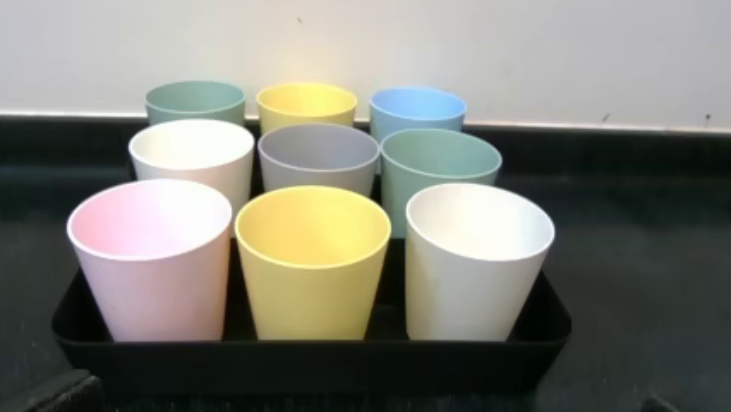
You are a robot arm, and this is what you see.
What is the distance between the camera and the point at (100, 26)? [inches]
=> The camera is 17.4 inches from the point at (100, 26).
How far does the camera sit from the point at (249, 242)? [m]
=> The point at (249, 242) sits about 0.274 metres away.
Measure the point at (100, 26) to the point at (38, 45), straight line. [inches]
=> ~2.1 inches
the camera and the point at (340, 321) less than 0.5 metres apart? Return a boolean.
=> true
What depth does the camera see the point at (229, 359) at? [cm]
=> Depth: 26.0 centimetres.
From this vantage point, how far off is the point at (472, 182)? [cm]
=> It's roughly 31.1 centimetres from the lens.
